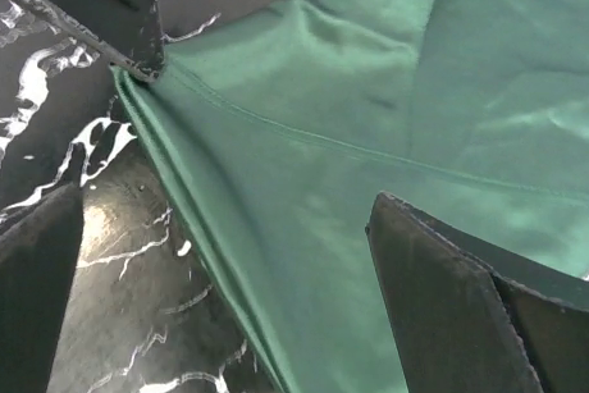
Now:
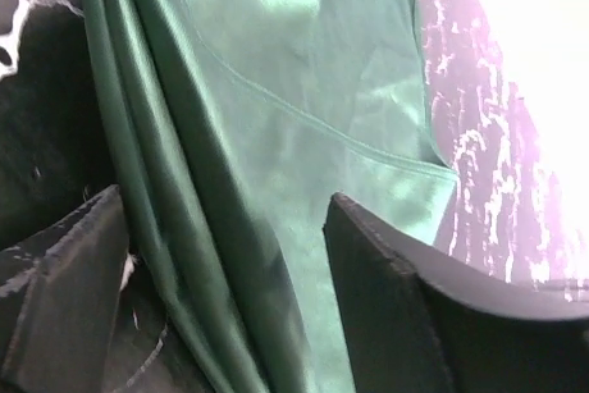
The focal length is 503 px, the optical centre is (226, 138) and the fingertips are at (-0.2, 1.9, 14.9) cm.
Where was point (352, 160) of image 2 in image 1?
[438, 188]
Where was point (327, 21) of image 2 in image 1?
[438, 62]
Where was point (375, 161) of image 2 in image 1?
[478, 190]
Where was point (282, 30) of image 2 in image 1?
[363, 83]
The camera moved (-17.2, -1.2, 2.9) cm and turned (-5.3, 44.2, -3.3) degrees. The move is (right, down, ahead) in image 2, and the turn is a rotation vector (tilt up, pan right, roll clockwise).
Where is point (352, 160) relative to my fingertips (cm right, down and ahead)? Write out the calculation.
Match in image 1: (438, 188)
Lens distortion: small
With the camera's turn undone = (438, 188) rotated by (5.3, -44.2, 3.3) degrees = (27, 139)
Shift in x = 27 − 352 = -325 px
Pixels from centre = 27 − 226 = -199 px
Depth = (focal length × move right − pixels from centre × move ahead) ÷ shift = (503 × (-17.2) − (-199) × 2.9) ÷ (-325) = (-8651.6 − (-577.1)) ÷ (-325) = -8074.5 ÷ (-325) = 24.8 cm
Right of the camera = (x − centre x) × depth ÷ focal length = (352 − 226) × 24.8 ÷ 503 = 6.2 cm
Down from the camera = (y − centre y) × depth ÷ focal length = (160 − 138) × 24.8 ÷ 503 = 1.1 cm
From the fingertips = (right, down, depth) − fingertips = (6.2, 1.1, 24.8) − (-0.2, 1.9, 14.9) = (6.4, -0.8, 9.9) cm
Between the fingers? no
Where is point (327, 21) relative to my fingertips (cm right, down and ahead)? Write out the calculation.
Match in image 1: (438, 62)
Lens distortion: small
With the camera's turn undone = (438, 62) rotated by (5.3, -44.2, 3.3) degrees = (35, 13)
Shift in x = 35 − 327 = -292 px
Pixels from centre = 35 − 226 = -191 px
Depth = (focal length × move right − pixels from centre × move ahead) ÷ shift = (503 × (-17.2) − (-191) × 2.9) ÷ (-292) = (-8651.6 − (-553.9)) ÷ (-292) = -8097.7 ÷ (-292) = 27.7 cm
Right of the camera = (x − centre x) × depth ÷ focal length = (327 − 226) × 27.7 ÷ 503 = 5.6 cm
Down from the camera = (y − centre y) × depth ÷ focal length = (21 − 138) × 27.7 ÷ 503 = -6.4 cm
From the fingertips = (right, down, depth) − fingertips = (5.6, -6.4, 27.7) − (-0.2, 1.9, 14.9) = (5.8, -8.3, 12.8) cm
Between the fingers? no
